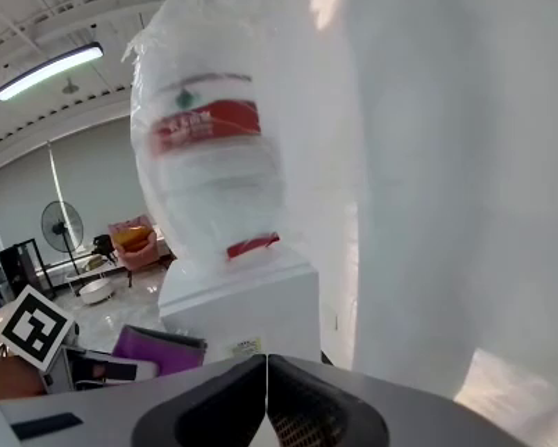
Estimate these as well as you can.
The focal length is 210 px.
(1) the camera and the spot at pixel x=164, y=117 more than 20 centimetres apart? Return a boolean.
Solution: true
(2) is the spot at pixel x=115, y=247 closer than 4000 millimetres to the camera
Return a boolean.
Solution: true
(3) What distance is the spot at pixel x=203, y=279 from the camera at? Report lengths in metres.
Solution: 0.350 metres
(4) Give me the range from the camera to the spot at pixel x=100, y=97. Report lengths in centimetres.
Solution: 260.1 centimetres
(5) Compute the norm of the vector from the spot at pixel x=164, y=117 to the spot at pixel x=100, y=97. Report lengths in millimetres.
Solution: 4105 millimetres
